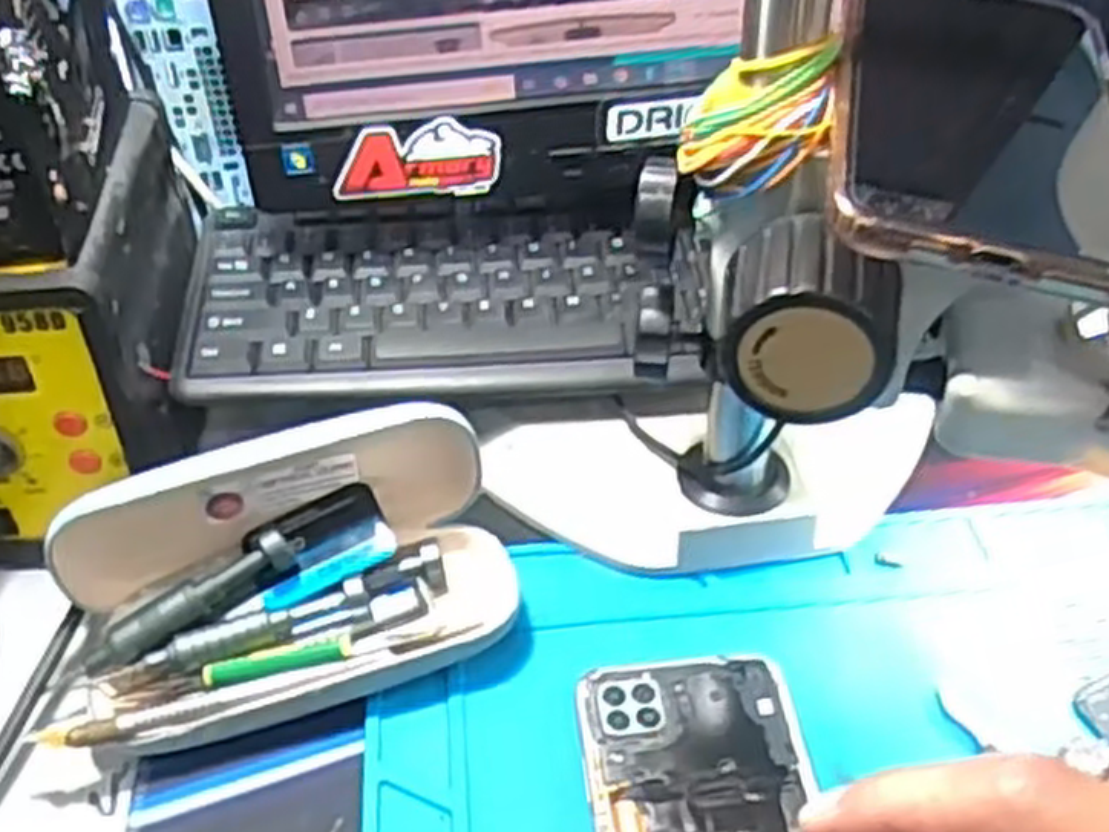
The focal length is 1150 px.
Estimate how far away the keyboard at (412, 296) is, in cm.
51.8
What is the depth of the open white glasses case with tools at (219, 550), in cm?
42.5
